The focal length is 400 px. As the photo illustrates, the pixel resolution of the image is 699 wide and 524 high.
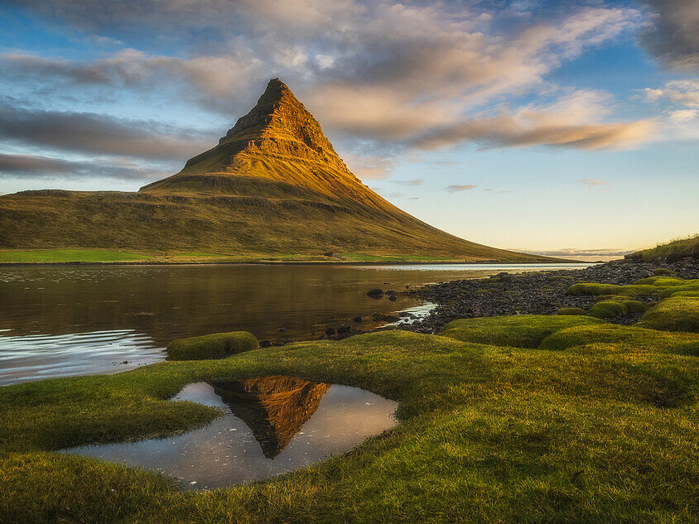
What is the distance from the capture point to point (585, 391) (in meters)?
12.1

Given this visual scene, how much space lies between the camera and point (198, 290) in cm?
6483

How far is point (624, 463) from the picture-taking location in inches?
288

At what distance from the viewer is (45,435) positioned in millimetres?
12414

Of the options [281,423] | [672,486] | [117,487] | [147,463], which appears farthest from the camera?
[281,423]

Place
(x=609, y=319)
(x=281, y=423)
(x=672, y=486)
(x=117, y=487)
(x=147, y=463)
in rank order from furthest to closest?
(x=609, y=319), (x=281, y=423), (x=147, y=463), (x=117, y=487), (x=672, y=486)

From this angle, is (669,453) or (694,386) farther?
(694,386)

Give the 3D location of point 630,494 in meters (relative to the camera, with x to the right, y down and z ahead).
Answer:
(4.80, 3.97, 6.40)

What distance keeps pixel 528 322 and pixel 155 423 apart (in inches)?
854

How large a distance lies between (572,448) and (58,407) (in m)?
15.4

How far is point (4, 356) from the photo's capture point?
1014 inches

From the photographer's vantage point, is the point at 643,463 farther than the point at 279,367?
No

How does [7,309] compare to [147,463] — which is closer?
[147,463]

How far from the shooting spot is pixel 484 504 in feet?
21.7

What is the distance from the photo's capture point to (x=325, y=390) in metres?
16.4

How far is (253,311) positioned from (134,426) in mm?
31517

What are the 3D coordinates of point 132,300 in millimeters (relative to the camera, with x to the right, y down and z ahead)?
(-26691, 4902, 53048)

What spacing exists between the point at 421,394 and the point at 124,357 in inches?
775

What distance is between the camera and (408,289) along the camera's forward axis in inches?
2849

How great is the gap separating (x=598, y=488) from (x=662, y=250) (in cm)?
8656

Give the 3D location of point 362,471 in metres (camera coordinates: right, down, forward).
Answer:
(0.32, 4.53, 8.69)

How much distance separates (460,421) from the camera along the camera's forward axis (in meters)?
10.1

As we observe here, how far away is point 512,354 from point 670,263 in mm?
68306
